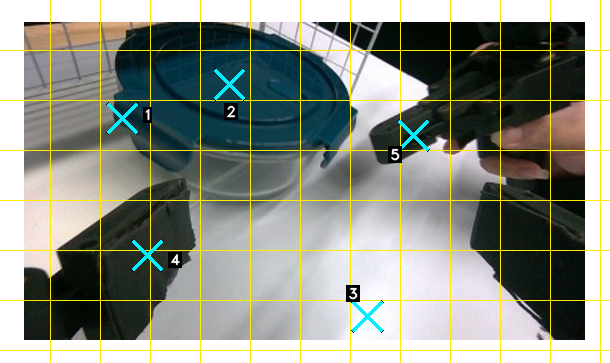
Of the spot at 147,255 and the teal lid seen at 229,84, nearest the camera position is the spot at 147,255.
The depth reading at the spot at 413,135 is 18.4 centimetres.
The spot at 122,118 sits 14.6 centimetres from the camera.
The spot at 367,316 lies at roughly 18.7 centimetres from the camera.
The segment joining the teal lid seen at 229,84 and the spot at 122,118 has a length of 6.2 centimetres.
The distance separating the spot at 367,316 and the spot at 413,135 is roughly 12.1 centimetres.
